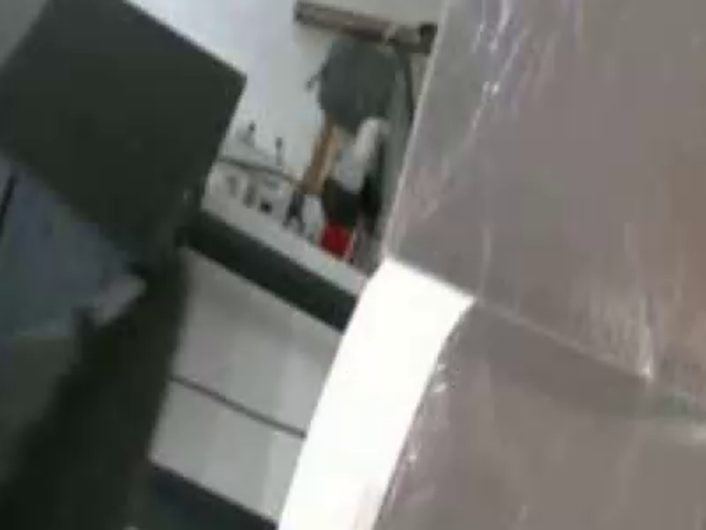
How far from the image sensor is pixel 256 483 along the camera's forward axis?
3.627 feet

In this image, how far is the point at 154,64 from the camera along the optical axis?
54.27 inches

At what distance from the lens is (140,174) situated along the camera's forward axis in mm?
1117

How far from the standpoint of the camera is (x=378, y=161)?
2154 millimetres

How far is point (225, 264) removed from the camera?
1.393 meters

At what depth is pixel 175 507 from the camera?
87.0 centimetres

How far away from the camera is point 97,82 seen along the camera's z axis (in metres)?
1.239
